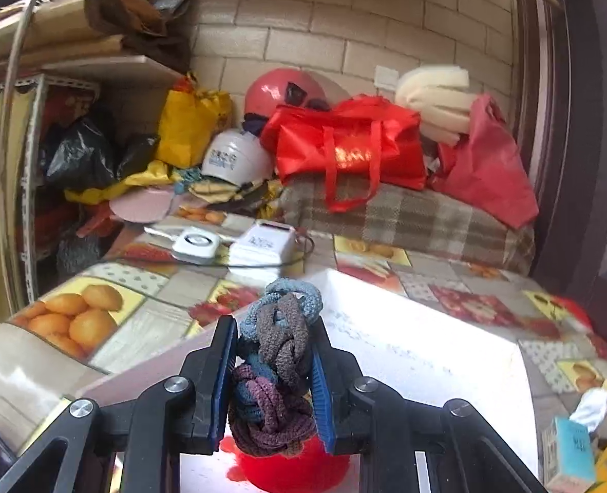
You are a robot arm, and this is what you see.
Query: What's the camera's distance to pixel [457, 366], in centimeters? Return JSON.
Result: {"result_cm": 29}
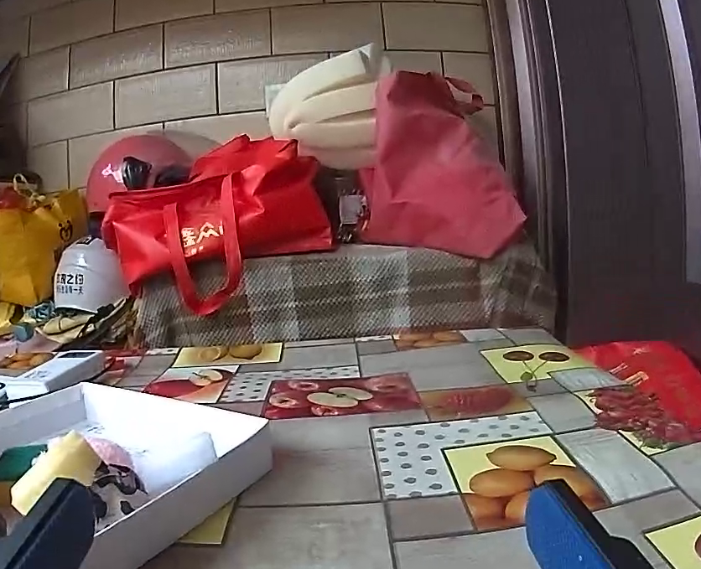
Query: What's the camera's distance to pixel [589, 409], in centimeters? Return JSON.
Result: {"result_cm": 45}
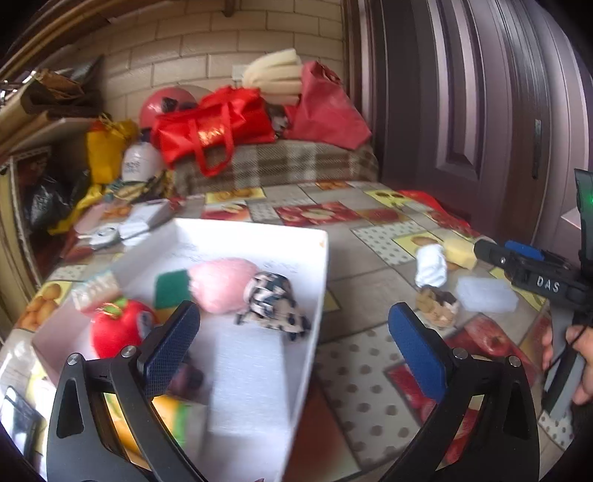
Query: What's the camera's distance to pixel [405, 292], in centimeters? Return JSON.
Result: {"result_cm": 25}
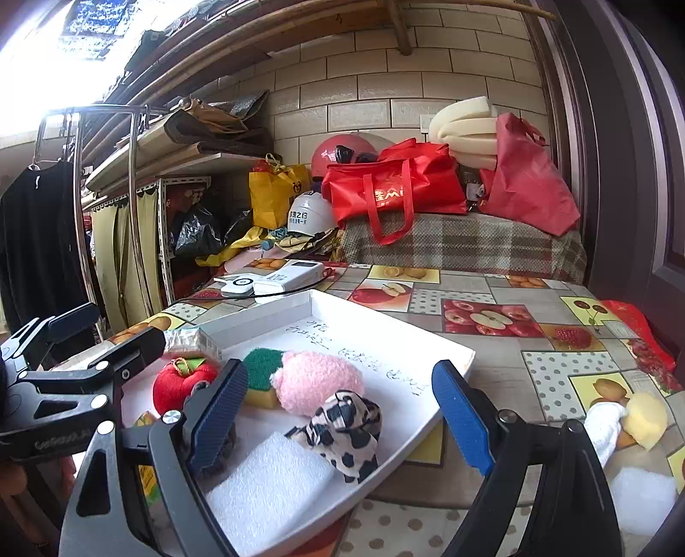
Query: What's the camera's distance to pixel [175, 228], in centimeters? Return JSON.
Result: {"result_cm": 94}
